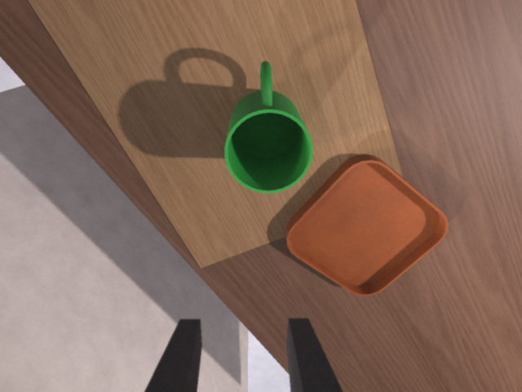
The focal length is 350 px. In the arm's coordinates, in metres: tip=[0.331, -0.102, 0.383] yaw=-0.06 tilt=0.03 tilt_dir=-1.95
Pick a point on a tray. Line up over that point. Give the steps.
Tray: pixel (365, 226)
Where the gripper would land: (249, 110)
Offset right in the picture ≈ 0.165 m
Offset up in the picture ≈ -0.157 m
Picture right, in the arm's axes = (cos(yaw), sin(yaw)) = (cos(-0.06), sin(-0.06)) = (0.998, -0.060)
Picture up, in the arm's axes = (-sin(yaw), cos(yaw)) = (0.060, 0.998)
Move = offset right × picture right + offset up × picture up = 0.165 × (0.998, -0.060) + (-0.157) × (0.060, 0.998) = (0.155, -0.167) m
Target = tip + move = (0.331, -0.102) + (0.155, -0.167) = (0.486, -0.269) m
Length of the move = √(0.155² + (-0.167)²) = 0.228 m
Lined up to begin with (within 0.02 m)? 0.228 ≥ 0.02, so no
